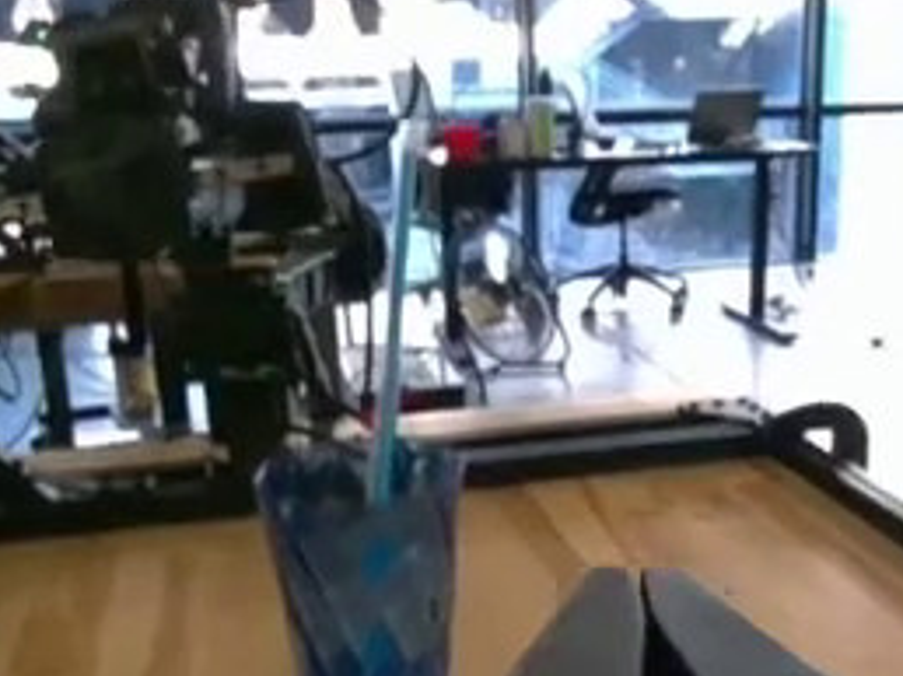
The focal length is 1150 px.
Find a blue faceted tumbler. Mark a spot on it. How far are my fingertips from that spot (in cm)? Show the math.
Where the fingertips would meet: pixel (660, 629), depth: about 10.9 cm
Blue faceted tumbler: pixel (365, 551), depth: about 46.1 cm
Ahead = object depth - fingertip depth = 46.1 - 10.9 = 35.2 cm
Right of the fingertips: about -8.4 cm
Down from the fingertips: about 2.9 cm
Distance = sqrt(ahead^2 + right^2 + down^2) = sqrt(35.2^2 + (-8.4)^2 + 2.9^2) = 36.3 cm
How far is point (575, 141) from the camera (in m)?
4.305
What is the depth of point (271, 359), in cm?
72.4
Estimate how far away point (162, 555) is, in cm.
68.3
